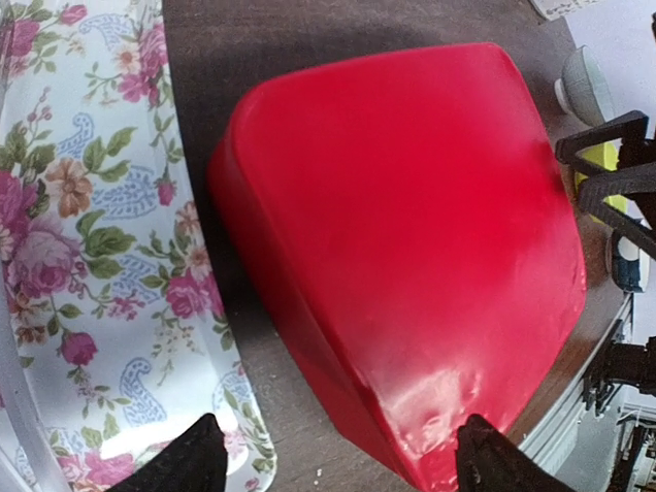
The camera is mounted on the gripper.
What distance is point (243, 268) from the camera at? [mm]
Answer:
154
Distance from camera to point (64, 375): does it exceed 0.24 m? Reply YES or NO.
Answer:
NO
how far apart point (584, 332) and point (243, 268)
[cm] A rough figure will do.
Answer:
44
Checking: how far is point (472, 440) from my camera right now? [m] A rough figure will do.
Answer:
0.08
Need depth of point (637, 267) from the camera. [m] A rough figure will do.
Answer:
0.35
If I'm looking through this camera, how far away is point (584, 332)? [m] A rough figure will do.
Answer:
0.36
